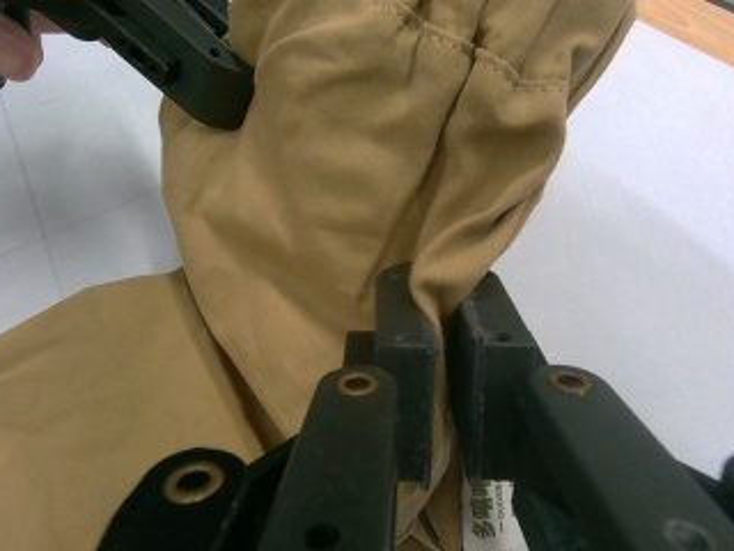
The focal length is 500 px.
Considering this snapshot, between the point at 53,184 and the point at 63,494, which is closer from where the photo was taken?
the point at 63,494

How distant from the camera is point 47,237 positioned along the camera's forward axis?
0.258 m

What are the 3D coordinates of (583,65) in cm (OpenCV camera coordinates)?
(3.8, -3.7, 8.5)

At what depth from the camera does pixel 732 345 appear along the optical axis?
196 millimetres

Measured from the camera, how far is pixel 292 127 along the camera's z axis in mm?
100

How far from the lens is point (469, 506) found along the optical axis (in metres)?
0.091

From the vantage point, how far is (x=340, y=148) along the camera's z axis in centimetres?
9.7

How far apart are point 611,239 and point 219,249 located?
0.608 ft

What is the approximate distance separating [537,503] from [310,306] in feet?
0.224

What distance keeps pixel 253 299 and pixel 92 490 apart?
4.25 inches

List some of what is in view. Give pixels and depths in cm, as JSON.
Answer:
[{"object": "white label", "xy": [487, 510], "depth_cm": 9.0}]

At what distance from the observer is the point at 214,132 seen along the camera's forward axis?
13.2 centimetres

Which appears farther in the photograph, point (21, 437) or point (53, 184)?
point (53, 184)

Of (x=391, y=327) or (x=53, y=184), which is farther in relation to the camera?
(x=53, y=184)

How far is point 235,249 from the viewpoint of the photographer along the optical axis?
133 millimetres

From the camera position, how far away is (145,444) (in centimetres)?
18.7

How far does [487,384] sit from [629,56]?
32.8cm

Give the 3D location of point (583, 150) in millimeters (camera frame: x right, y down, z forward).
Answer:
(120, -69, 271)
